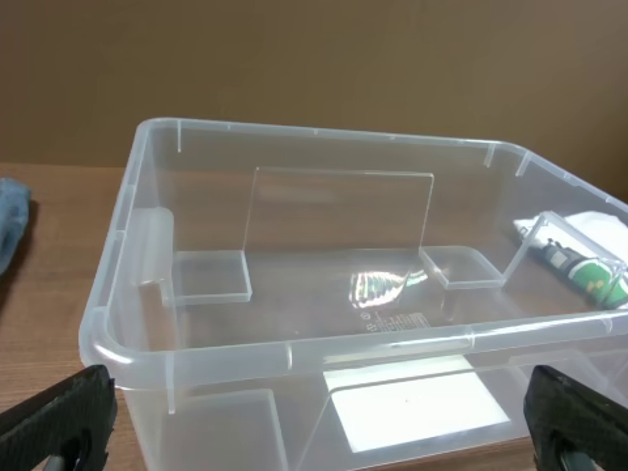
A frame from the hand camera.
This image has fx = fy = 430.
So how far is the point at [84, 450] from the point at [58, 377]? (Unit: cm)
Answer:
About 24.2 centimeters apart.
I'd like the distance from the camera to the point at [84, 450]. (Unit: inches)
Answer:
Roughly 3.3 inches from the viewpoint.
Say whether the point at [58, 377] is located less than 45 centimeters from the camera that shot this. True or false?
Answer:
true
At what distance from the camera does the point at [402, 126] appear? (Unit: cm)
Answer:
About 61.8 centimeters from the camera.
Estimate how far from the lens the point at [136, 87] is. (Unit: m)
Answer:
0.518 meters or so.
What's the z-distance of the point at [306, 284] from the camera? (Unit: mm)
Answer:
It's roughly 410 millimeters from the lens.
